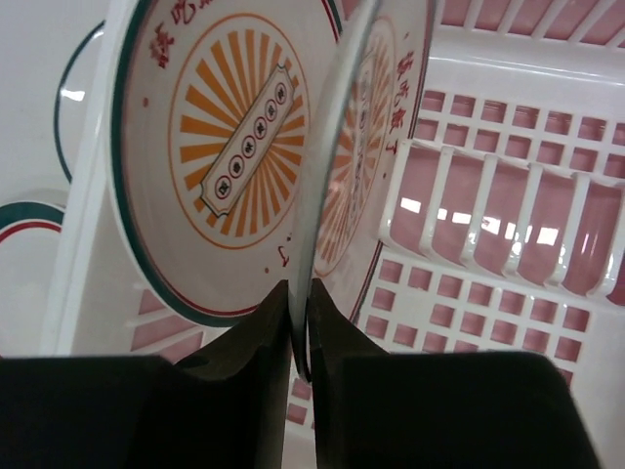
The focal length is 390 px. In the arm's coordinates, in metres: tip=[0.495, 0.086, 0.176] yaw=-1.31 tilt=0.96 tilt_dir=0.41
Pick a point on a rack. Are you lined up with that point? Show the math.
Rack: at (509, 244)
Where the gripper would land, going straight down: (344, 277)
Offset right in the image ≈ 0.107 m
Offset up in the image ≈ 0.020 m
Image right, in the arm's axes = (cos(yaw), sin(yaw)) = (cos(-1.31), sin(-1.31)) = (0.258, -0.966)
Image up, in the arm's axes = (-sin(yaw), cos(yaw)) = (0.966, 0.258)
Move = offset right · image right + offset up · image up = 0.107 · (0.258, -0.966) + 0.020 · (0.966, 0.258) = (0.047, -0.098) m
New position = tip + move = (0.495, 0.086) + (0.047, -0.098) = (0.542, -0.012) m
Length of the move = √(0.047² + (-0.098)²) = 0.109 m
Lined up (within 0.02 m)? 0.109 ≥ 0.02, so no
